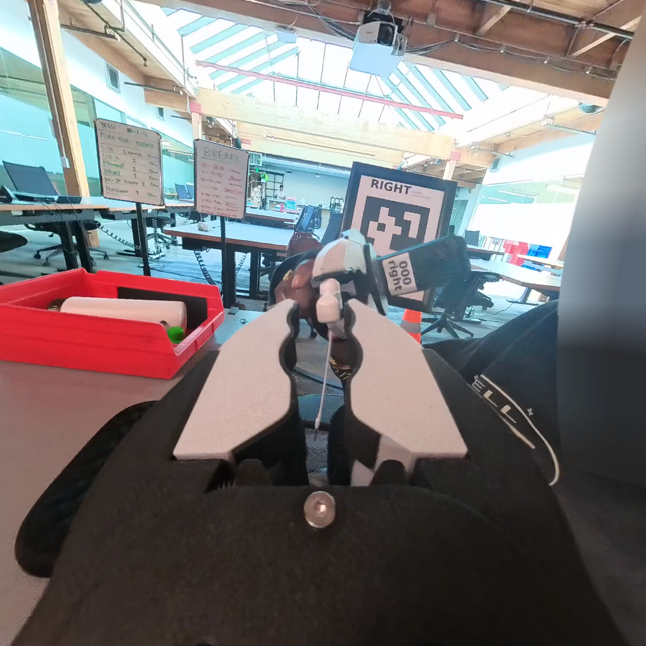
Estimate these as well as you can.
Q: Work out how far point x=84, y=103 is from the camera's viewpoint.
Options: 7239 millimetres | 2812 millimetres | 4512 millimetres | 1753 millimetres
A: 4512 millimetres
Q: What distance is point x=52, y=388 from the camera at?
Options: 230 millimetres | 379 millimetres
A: 379 millimetres
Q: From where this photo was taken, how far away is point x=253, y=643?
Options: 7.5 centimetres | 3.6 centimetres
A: 3.6 centimetres
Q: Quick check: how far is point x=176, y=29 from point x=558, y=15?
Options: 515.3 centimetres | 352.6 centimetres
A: 515.3 centimetres
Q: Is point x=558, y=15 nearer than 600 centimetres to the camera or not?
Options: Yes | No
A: Yes
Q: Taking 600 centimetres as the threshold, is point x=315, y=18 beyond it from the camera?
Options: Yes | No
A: No
